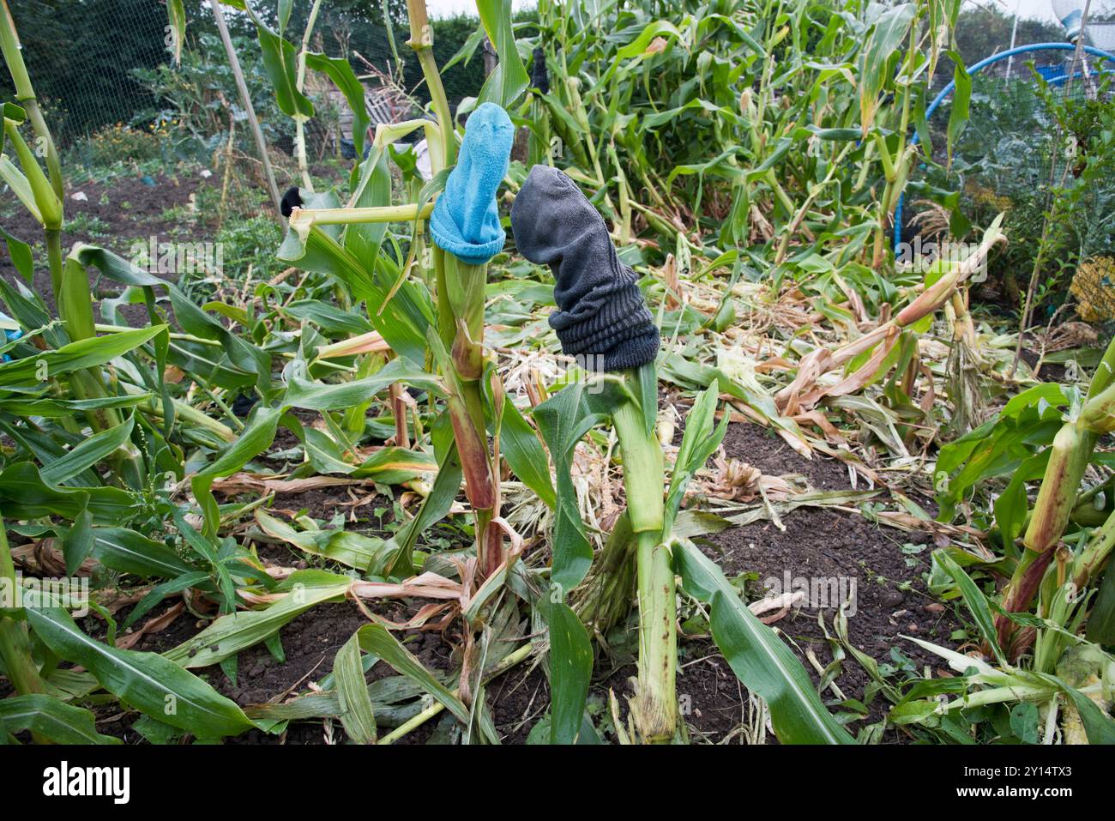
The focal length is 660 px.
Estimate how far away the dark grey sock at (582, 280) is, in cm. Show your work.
Endpoints: (534, 165), (622, 370)
Actual size ≈ 30.1 cm
Size in the image = √((622 - 534)² + (370 - 165)²) = 223 px
Depth = focal length × actual size / size in the image = 660 × 30.1 / 223 = 89.1 cm
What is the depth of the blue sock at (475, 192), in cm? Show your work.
Endpoints: (484, 102), (470, 264)
Actual size ≈ 20.1 cm
Size in the image = √((484 - 470)² + (264 - 102)²) = 163 px
Depth = focal length × actual size / size in the image = 660 × 20.1 / 163 = 81.4 cm
